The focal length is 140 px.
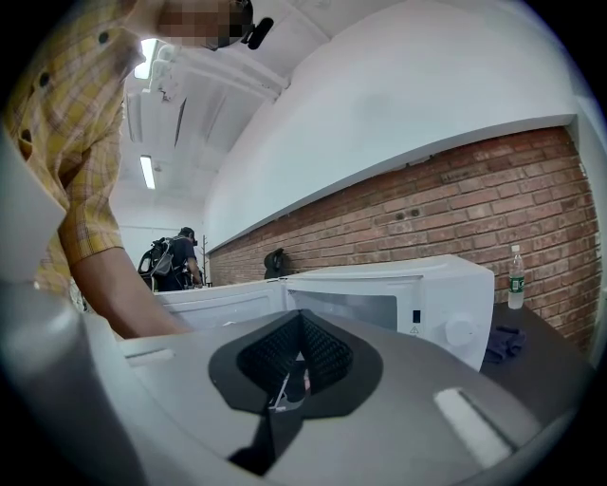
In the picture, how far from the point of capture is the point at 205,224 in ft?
11.439

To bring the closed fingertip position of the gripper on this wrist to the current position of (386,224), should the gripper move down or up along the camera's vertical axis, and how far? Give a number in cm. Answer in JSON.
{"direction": "up", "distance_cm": 13.5}

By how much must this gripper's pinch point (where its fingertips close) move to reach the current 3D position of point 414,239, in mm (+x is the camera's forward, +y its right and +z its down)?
(457, 516, -58)

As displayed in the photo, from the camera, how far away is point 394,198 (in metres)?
0.632

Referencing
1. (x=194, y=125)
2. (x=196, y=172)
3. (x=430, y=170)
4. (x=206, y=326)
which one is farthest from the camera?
(x=196, y=172)

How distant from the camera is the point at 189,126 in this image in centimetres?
160.5

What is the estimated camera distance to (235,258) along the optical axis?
2084 millimetres

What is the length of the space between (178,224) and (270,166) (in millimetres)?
3987

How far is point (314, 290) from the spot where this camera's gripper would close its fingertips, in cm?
23.6

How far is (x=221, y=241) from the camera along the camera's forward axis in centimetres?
220.5

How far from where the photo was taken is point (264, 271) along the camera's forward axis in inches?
57.41

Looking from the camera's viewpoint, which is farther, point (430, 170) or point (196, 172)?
point (196, 172)

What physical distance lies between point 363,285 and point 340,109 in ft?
3.263

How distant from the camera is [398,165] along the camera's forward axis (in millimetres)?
567

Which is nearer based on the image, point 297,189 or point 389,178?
point 389,178

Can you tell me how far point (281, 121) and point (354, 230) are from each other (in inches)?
48.13

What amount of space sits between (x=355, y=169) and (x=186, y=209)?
4775 millimetres

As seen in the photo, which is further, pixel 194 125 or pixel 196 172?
pixel 196 172

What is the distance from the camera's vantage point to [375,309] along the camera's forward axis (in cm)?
47.1

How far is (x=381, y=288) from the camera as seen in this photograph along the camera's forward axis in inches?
8.82

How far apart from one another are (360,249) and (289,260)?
610mm

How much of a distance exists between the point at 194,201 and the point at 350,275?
499.4cm

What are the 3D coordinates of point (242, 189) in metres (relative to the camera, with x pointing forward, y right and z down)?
(1.626, -0.760, -0.633)

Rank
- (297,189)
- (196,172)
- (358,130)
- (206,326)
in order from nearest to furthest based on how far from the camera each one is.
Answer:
(206,326)
(358,130)
(297,189)
(196,172)

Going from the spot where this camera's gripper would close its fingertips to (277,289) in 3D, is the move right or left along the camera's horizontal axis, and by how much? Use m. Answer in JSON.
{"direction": "left", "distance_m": 0.067}

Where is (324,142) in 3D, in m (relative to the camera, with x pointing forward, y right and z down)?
(0.772, 0.126, -0.599)

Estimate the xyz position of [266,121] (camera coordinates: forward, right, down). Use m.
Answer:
(1.329, -0.424, -1.370)
